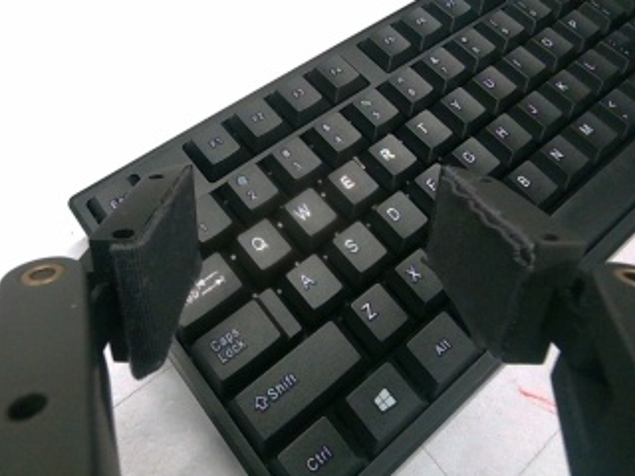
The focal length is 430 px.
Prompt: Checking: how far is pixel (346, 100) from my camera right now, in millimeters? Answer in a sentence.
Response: The z-distance from the camera to pixel (346, 100) is 167 millimeters.

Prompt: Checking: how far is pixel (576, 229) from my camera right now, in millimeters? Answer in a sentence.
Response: The z-distance from the camera to pixel (576, 229) is 152 millimeters.

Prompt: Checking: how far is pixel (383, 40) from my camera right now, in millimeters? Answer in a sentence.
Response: The z-distance from the camera to pixel (383, 40) is 176 millimeters.

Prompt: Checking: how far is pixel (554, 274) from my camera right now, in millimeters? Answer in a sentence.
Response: The z-distance from the camera to pixel (554, 274) is 75 millimeters.

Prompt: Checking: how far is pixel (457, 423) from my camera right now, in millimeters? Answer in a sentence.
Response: The z-distance from the camera to pixel (457, 423) is 138 millimeters.

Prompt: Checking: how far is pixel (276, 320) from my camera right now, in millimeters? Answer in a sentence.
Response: The z-distance from the camera to pixel (276, 320) is 127 millimeters.

